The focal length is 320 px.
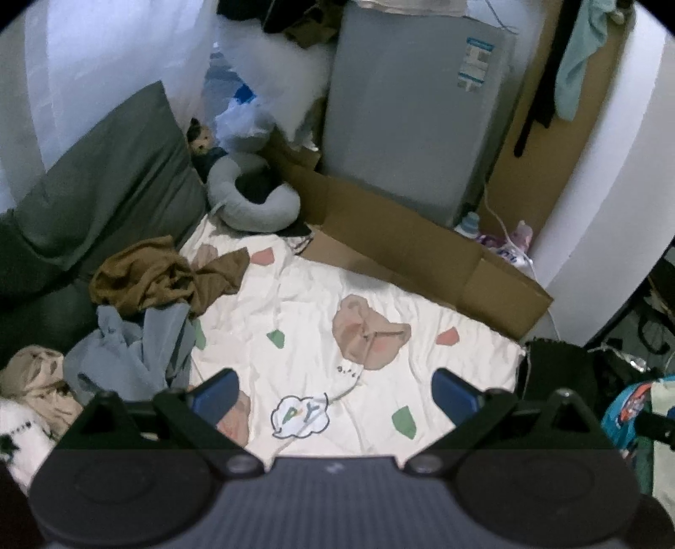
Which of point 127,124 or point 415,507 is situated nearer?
point 415,507

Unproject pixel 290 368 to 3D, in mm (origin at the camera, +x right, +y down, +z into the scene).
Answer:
(-96, 146, 651)

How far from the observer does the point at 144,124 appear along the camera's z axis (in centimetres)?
53.2

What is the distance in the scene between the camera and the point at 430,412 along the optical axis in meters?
0.614

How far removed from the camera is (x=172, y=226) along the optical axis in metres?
0.683

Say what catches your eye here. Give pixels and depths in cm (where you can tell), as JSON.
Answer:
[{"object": "cream bedsheet", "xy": [320, 295], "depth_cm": 75.0}, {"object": "grey ring cushion", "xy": [252, 207]}, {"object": "small stuffed toy", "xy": [199, 139], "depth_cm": 69.3}, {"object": "dark green pillow", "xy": [113, 168], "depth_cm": 50.7}, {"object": "tall grey appliance", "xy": [404, 123], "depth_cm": 62.2}]

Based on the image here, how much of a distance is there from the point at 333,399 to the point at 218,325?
0.989ft

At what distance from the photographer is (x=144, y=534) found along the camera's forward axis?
3.3 centimetres

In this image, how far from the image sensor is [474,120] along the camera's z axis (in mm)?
536

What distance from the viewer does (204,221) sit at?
0.772m

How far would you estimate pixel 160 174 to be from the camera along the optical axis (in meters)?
0.607

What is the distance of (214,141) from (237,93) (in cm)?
19.0

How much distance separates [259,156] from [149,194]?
0.330 metres

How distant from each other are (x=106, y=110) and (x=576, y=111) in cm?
104.9

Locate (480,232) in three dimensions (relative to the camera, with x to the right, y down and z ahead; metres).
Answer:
(0.390, -0.183, 0.781)

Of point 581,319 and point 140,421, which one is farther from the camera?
point 581,319

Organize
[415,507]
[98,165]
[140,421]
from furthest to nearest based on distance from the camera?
[98,165]
[140,421]
[415,507]

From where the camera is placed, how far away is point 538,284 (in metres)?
0.613
